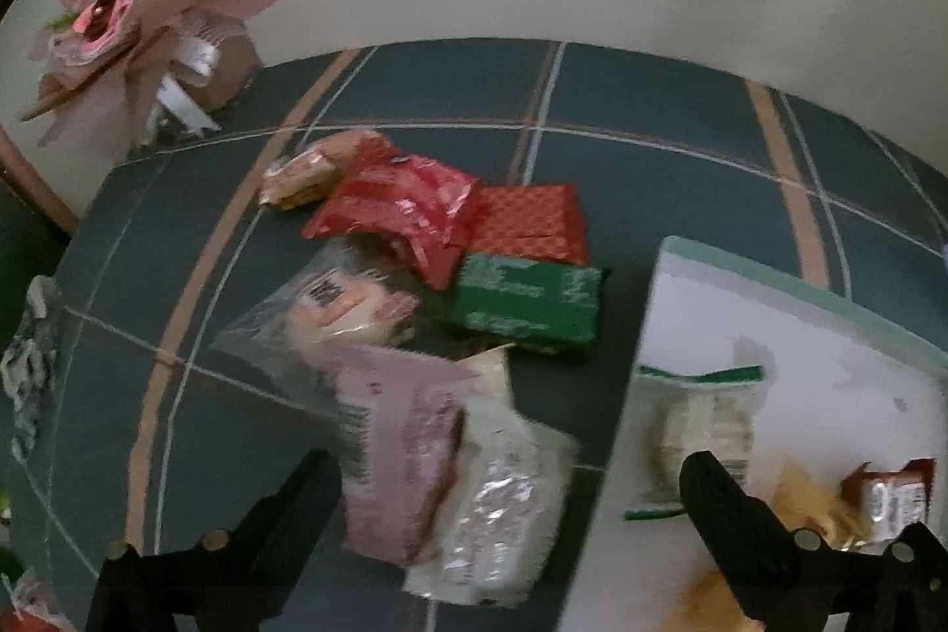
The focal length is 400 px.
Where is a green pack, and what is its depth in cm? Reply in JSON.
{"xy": [536, 304], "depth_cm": 18.5}
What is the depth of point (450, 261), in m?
0.209
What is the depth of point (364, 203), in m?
0.189
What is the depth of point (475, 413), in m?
0.155
